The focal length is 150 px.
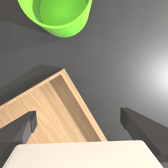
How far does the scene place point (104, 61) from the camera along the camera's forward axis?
0.297 meters

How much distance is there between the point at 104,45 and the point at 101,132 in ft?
0.567

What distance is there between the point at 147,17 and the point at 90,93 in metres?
0.172

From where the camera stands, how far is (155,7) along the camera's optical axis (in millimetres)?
281

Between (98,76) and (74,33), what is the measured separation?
92 millimetres

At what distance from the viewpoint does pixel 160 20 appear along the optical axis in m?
0.285

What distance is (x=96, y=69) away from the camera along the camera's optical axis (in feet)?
0.982

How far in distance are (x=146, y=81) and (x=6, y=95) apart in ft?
0.917

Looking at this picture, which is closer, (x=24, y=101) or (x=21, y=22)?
(x=21, y=22)

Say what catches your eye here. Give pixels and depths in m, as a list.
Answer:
- tray [50, 112]: 0.311 m

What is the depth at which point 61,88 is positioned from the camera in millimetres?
302

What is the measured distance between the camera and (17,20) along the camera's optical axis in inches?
10.92

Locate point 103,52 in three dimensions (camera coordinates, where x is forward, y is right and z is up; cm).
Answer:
(29.3, 3.6, 6.0)

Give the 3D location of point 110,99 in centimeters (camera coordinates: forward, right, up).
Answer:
(31.2, 5.2, -3.1)

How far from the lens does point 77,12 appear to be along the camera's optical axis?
0.274 metres

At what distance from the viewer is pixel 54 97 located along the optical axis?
30.5cm
